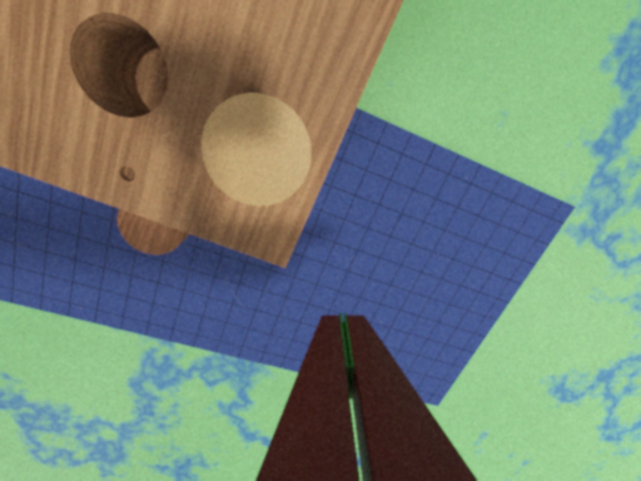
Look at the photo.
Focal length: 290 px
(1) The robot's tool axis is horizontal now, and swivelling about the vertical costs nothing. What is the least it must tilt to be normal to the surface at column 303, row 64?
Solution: 90°
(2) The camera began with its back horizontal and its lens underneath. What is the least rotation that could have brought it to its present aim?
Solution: 21°
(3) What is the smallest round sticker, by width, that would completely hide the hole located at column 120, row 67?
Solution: 1 inch
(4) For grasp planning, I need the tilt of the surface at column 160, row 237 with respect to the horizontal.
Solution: 0°
